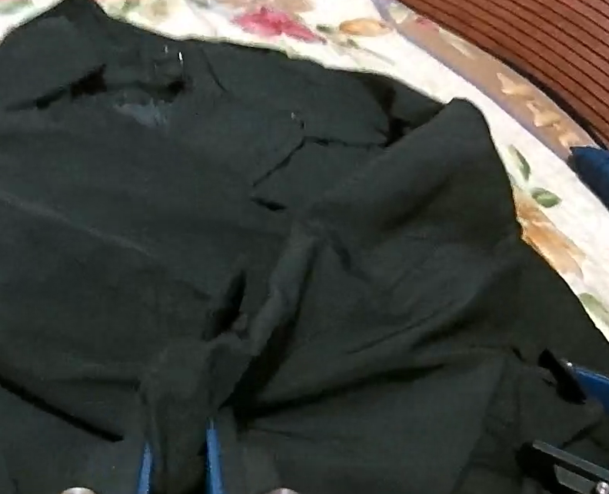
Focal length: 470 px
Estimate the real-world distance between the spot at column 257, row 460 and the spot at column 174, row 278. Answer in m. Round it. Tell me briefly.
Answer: Straight line: 0.12 m.
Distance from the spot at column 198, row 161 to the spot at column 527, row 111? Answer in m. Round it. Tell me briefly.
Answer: Approximately 0.53 m.
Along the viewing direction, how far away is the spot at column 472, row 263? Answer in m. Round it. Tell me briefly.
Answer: Maybe 0.22 m.
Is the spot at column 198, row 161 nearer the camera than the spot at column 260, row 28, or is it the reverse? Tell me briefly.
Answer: Should be the spot at column 198, row 161.
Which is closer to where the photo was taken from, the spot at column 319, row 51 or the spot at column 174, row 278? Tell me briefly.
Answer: the spot at column 174, row 278
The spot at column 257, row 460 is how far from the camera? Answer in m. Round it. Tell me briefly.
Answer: Maybe 0.09 m.
